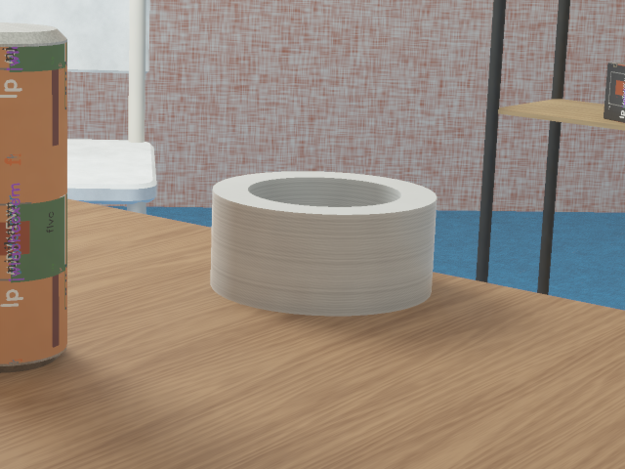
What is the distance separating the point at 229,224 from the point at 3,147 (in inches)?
6.25

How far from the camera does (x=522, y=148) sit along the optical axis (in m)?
4.329

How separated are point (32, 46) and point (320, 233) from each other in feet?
0.572

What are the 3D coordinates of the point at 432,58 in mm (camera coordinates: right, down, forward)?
(349, -514, 4237)

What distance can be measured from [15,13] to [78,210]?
1.641m

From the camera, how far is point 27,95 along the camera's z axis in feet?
1.808

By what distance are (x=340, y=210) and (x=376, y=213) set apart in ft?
0.056

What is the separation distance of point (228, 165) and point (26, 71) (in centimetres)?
369.2

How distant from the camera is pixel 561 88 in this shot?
6.853 feet

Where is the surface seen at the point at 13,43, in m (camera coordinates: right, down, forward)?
(-0.112, -0.072, 0.544)

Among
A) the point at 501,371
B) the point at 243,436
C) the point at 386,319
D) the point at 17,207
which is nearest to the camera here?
the point at 243,436

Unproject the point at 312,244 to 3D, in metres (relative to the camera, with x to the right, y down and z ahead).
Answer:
(0.000, 0.005, 0.666)

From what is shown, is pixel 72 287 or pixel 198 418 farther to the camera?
pixel 72 287

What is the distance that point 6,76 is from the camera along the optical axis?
0.546 meters

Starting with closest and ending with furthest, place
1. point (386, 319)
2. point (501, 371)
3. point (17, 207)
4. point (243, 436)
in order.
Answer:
point (243, 436)
point (17, 207)
point (501, 371)
point (386, 319)

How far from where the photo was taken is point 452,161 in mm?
4313

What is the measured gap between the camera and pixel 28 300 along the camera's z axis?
22.39 inches

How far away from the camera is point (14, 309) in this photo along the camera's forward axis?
1.859 ft

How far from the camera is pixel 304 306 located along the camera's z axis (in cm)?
67.3

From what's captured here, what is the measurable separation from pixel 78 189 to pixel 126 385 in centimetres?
158.2

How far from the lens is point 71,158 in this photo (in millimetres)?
2325

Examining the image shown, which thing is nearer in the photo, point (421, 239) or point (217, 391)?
point (217, 391)
